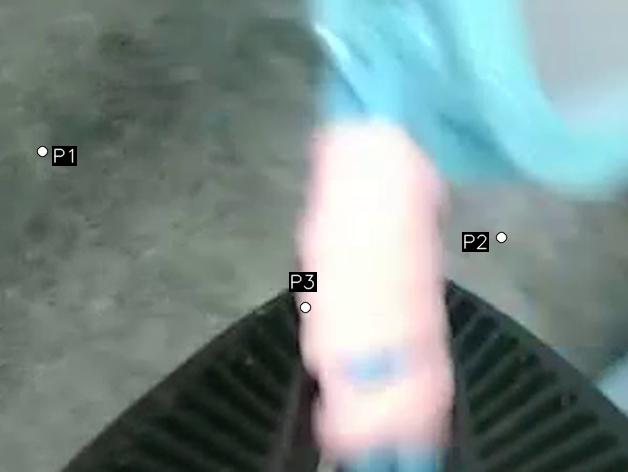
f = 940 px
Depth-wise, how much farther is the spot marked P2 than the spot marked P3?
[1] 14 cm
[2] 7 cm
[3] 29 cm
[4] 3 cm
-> [1]
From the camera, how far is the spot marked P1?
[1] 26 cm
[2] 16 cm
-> [1]
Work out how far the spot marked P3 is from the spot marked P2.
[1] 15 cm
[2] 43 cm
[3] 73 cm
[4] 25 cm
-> [1]
